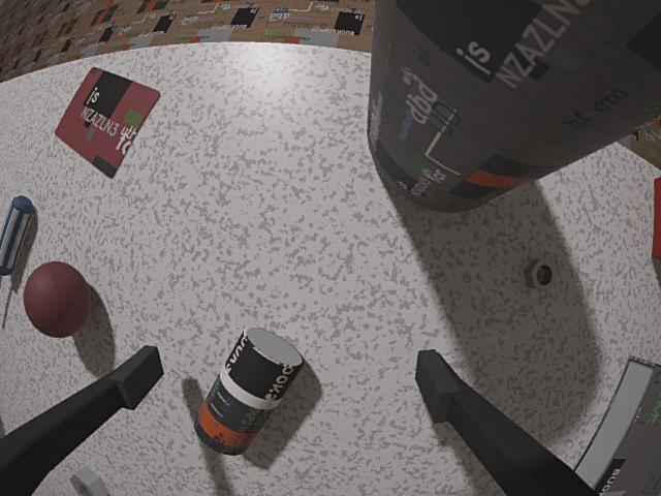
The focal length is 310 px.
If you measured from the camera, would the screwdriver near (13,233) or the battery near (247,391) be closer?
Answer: battery
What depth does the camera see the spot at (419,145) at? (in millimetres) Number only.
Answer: 70
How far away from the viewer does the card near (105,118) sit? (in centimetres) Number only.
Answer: 13.7
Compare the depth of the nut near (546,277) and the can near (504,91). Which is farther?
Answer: nut
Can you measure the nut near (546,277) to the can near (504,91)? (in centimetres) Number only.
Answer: 11.0
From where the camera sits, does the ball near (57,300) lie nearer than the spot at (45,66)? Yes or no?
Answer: yes
